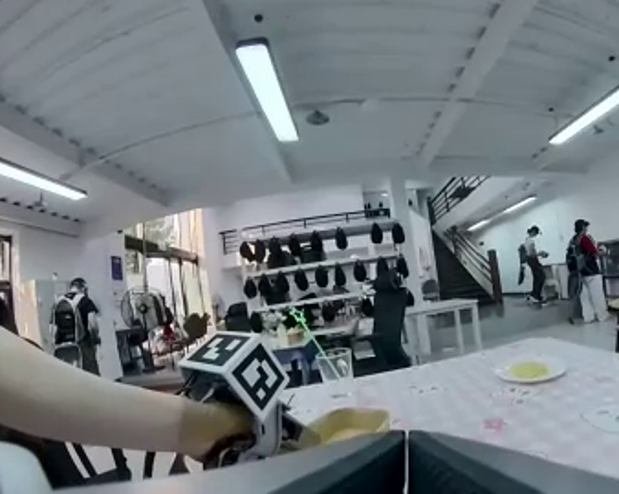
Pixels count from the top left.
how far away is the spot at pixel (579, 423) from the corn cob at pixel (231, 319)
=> This photo doesn't show any corn cob.
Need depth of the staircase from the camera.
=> The staircase has a depth from the camera of 4.89 meters.
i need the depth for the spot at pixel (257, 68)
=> The distance between the camera and the spot at pixel (257, 68) comes out to 1.84 meters.
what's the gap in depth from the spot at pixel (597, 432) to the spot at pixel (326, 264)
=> Along the optical axis, the spot at pixel (326, 264) is offset behind the spot at pixel (597, 432) by 3.27 meters.
